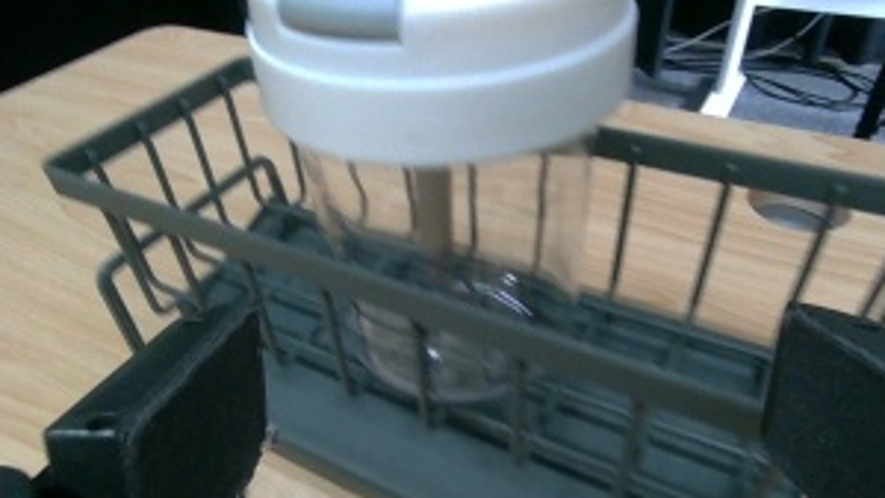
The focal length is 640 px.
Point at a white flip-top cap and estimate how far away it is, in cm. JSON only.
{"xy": [443, 60], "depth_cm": 11.1}
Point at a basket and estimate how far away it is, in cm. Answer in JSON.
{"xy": [600, 478], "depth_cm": 19.5}
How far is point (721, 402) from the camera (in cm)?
11.6
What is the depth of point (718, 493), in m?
0.19
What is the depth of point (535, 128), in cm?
12.1
